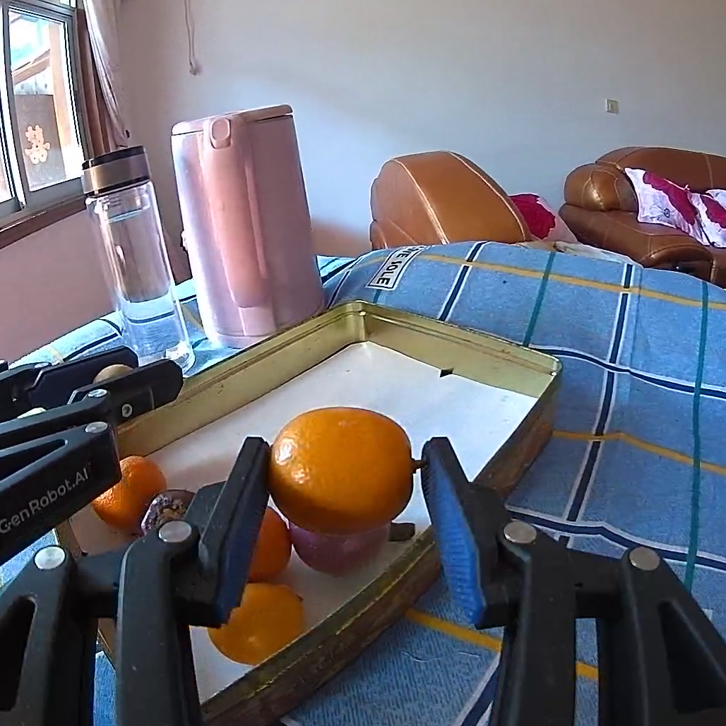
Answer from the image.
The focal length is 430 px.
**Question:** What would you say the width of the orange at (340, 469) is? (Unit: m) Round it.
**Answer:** 0.04m

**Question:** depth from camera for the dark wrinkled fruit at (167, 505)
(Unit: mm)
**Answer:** 199mm

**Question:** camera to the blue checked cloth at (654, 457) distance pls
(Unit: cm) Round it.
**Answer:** 22cm

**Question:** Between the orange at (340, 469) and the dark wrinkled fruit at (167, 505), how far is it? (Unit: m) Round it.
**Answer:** 0.14m

